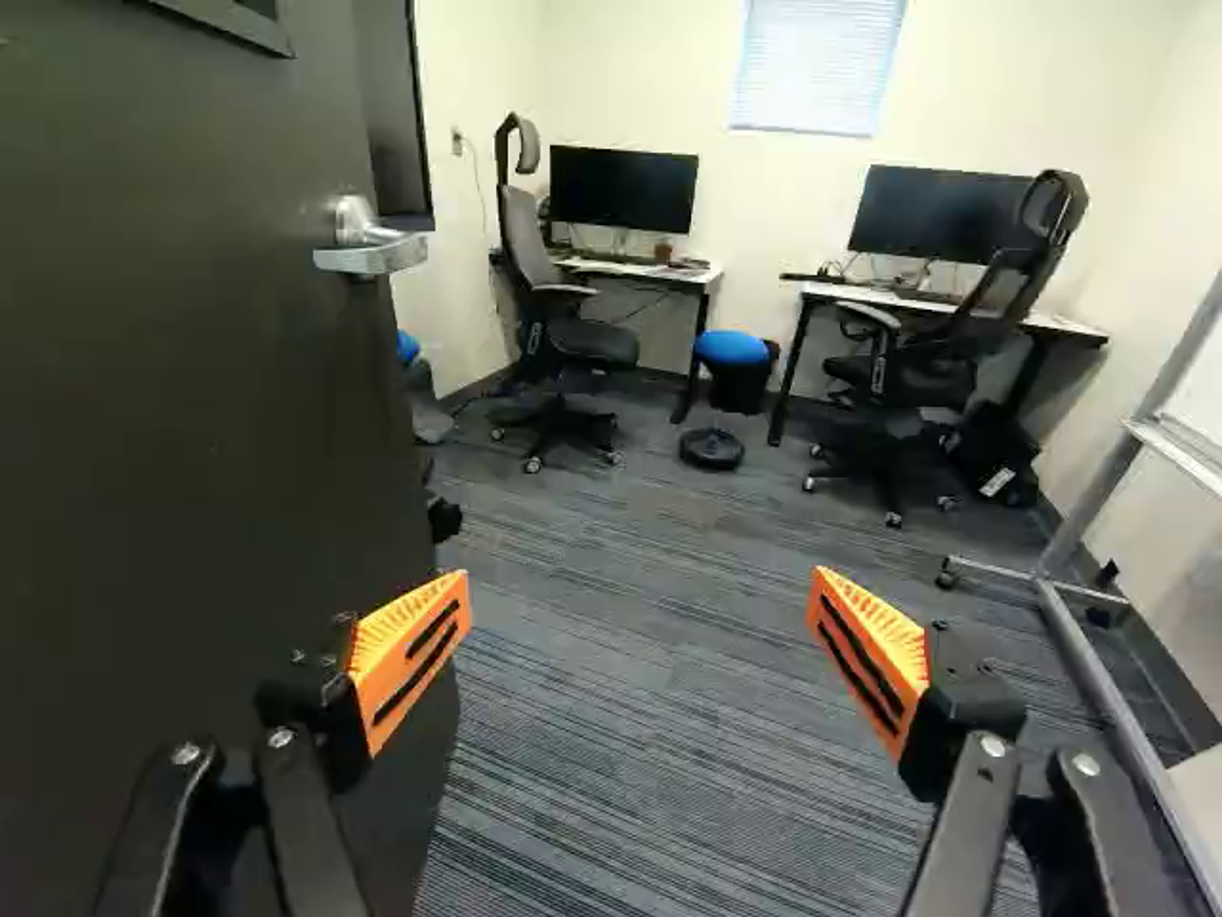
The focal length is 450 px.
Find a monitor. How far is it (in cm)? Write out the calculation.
Location: (631, 190)
Endpoints: (551, 183), (694, 195)
Size in the image = sqrt((694 - 551)^2 + (195 - 183)^2) = 144 px
Physical size: about 79.4 cm
Depth = focal length * physical size / size in the image = 450 * 79.4 / 144 = 248.1 cm
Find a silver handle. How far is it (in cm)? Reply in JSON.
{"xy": [371, 249], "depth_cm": 44.0}
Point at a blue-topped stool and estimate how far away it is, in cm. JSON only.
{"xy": [739, 362], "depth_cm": 187.8}
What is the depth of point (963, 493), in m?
2.14
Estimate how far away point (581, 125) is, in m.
2.51
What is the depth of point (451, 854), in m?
0.84
